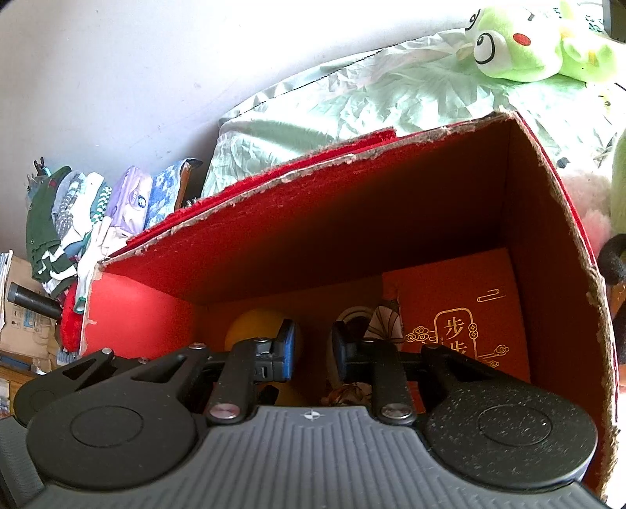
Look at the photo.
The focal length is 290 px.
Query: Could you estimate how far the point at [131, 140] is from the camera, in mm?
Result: Approx. 537 millimeters
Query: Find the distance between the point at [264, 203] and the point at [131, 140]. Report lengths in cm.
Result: Approx. 61.4 centimeters
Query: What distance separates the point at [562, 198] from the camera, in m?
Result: Approx. 0.064 meters
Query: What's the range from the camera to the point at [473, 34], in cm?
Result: Approx. 21.7 centimeters
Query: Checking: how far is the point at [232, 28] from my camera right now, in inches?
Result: Approx. 13.3 inches
